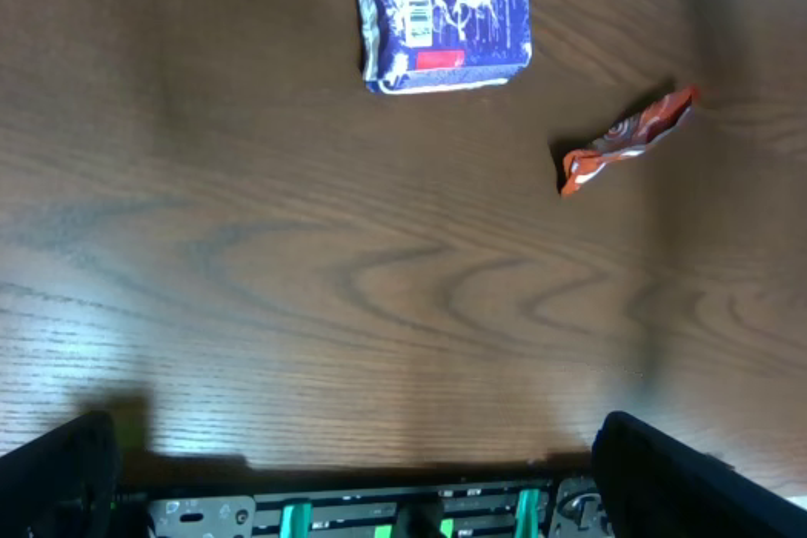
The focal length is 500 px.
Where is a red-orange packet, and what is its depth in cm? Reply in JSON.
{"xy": [643, 129], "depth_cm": 49.6}
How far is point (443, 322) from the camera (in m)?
0.440
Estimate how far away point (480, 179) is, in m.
0.435
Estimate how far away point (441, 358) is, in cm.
44.4
